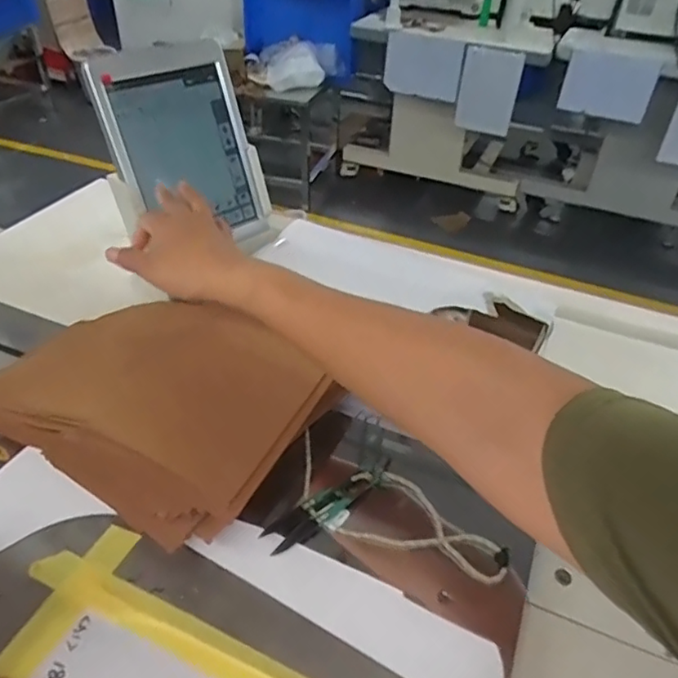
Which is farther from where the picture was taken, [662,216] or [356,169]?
[356,169]

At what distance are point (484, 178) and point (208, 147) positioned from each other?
220.6 cm

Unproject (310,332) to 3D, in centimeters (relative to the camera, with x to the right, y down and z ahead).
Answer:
(-2.1, -0.4, 41.8)

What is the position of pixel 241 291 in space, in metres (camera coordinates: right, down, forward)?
(-0.073, -0.036, 0.442)

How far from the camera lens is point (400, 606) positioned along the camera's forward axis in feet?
1.252

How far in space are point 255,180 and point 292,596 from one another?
0.450m

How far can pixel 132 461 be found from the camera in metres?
0.402

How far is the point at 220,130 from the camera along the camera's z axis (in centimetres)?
63.4

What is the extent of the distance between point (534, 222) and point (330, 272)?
2200 mm

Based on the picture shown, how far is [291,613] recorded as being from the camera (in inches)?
14.77

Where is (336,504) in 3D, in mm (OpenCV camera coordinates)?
(-1, 121, 429)

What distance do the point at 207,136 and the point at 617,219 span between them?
2.289 m

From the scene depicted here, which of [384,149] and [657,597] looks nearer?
[657,597]

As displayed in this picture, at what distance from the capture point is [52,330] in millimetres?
595

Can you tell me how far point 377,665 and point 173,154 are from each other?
0.499 m

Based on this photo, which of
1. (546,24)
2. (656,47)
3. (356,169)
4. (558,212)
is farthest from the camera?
(356,169)

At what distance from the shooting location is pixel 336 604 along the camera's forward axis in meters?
0.379

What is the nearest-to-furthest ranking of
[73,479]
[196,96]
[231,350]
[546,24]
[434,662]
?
1. [434,662]
2. [73,479]
3. [231,350]
4. [196,96]
5. [546,24]

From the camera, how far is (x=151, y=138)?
585 millimetres

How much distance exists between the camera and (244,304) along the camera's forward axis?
44.1 cm

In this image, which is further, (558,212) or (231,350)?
(558,212)

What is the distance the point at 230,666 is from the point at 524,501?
7.77 inches

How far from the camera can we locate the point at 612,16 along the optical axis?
2264mm
